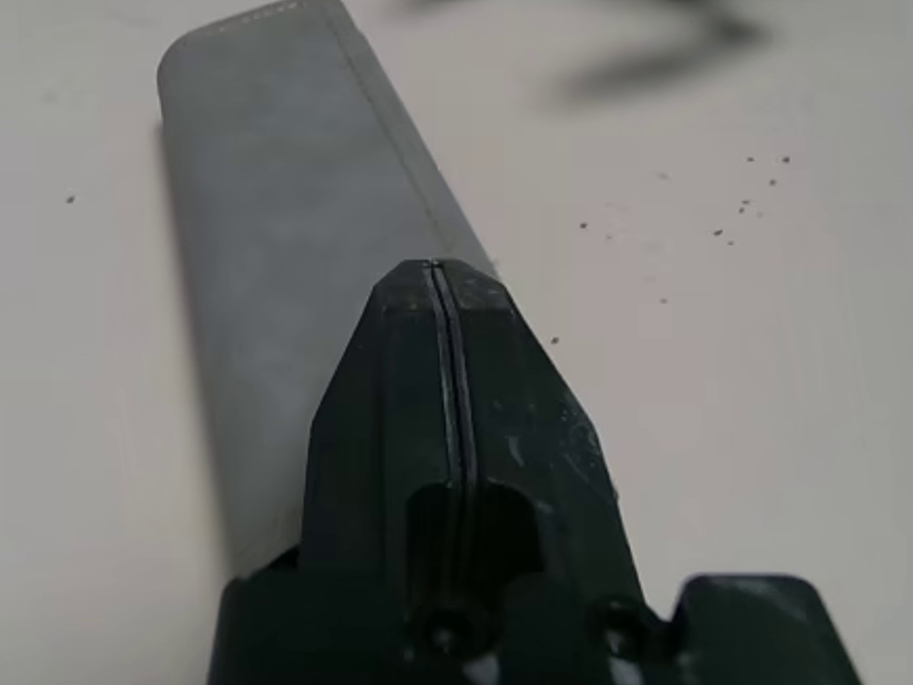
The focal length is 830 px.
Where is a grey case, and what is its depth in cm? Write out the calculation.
Location: (308, 185)
Endpoints: (188, 297), (479, 247)
Apparent size = √((479 − 188)² + (297 − 247)²) = 295 px
Actual size ≈ 5.8 cm
Distance from the camera = focal length × actual size ÷ apparent size = 830 × 5.8 ÷ 295 = 16.3 cm
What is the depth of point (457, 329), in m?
0.098
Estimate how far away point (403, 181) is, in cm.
16.5
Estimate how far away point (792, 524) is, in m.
0.144
